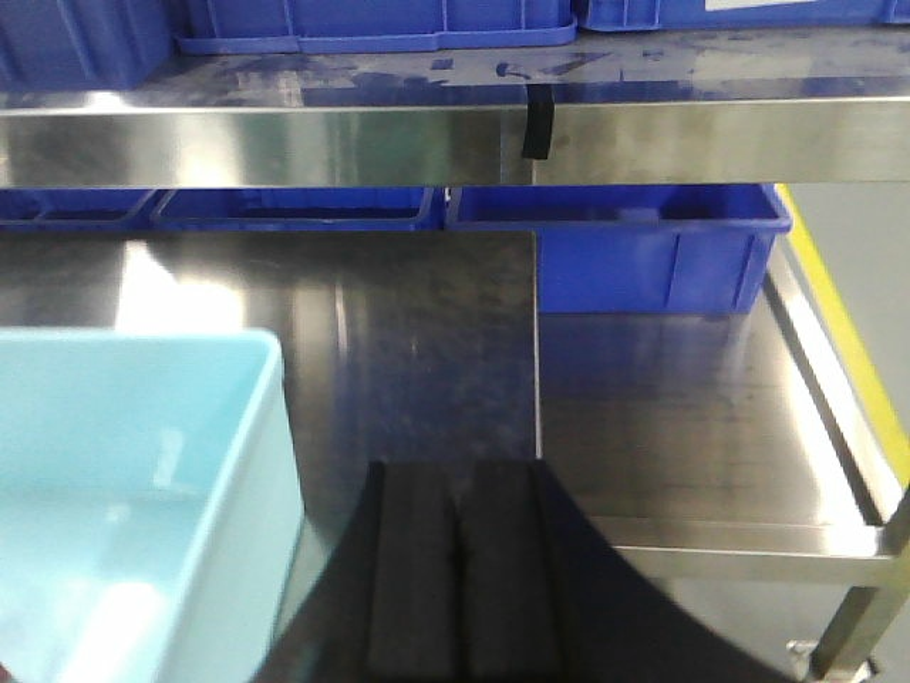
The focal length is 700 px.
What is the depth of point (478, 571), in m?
0.087
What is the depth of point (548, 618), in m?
0.079
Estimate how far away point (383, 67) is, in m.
0.583
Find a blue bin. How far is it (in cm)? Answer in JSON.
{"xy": [225, 27], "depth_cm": 63.2}
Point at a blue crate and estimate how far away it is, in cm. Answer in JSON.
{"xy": [620, 248], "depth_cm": 103.0}
